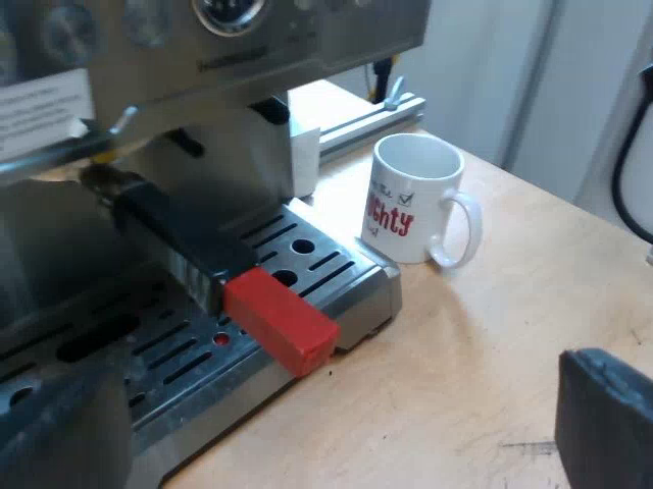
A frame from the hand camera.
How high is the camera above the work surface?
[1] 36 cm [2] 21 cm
1
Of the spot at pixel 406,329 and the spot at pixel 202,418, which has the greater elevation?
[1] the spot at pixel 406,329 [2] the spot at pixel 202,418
2
